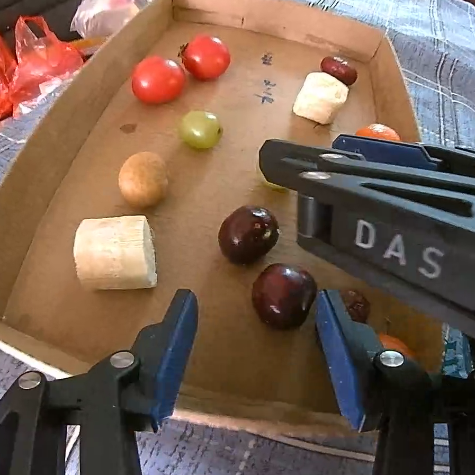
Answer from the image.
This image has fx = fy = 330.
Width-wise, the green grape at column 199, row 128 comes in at 2.5 centimeters.
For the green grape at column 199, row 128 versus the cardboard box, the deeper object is the green grape.
